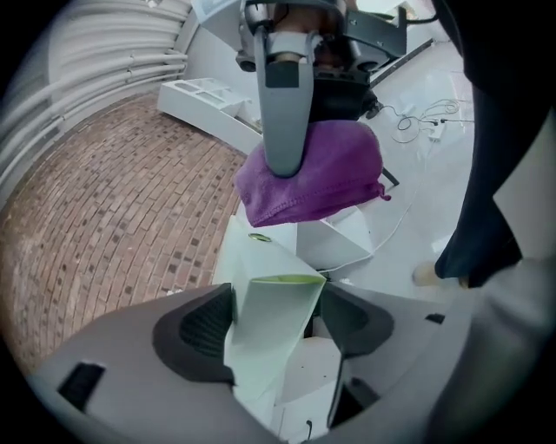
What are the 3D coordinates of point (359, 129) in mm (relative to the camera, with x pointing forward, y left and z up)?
(77, -61, 68)

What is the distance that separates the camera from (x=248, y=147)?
113.9 cm

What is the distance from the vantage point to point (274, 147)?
0.083 metres

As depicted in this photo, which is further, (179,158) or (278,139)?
(179,158)

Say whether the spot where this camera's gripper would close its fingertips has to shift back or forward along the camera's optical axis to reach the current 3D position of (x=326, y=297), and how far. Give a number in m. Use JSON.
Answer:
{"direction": "back", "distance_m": 0.033}

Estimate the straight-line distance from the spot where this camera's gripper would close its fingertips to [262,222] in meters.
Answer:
0.058

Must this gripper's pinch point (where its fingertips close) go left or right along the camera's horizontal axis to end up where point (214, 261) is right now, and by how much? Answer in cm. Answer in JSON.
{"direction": "left", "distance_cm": 37.5}

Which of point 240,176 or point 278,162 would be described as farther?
point 240,176

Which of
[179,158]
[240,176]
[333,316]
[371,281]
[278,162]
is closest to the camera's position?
[333,316]

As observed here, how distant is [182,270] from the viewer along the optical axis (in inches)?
22.60

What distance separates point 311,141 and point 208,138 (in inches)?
56.30

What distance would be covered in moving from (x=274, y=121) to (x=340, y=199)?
0.076 m

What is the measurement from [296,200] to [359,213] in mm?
959

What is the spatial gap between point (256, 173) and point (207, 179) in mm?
976

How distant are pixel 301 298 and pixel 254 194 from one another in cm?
9.5

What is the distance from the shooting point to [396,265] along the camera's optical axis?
51.3 centimetres

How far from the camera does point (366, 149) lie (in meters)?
0.079

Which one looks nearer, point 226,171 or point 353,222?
point 353,222

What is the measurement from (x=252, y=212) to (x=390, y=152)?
1.282 metres

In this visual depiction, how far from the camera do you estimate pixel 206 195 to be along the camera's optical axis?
0.845 meters

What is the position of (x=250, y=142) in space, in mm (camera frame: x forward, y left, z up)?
(1097, 247, 722)

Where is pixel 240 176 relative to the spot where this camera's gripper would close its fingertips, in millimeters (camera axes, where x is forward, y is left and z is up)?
(15, 45, 98)

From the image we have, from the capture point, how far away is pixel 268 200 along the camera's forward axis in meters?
0.116

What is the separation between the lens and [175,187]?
2.377 feet

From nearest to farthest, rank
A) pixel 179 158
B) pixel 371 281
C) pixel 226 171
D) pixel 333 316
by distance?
pixel 333 316
pixel 371 281
pixel 179 158
pixel 226 171

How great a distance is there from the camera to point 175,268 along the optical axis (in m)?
0.560

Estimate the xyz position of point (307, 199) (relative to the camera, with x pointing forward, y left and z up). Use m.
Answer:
(0.103, -0.024, 0.017)
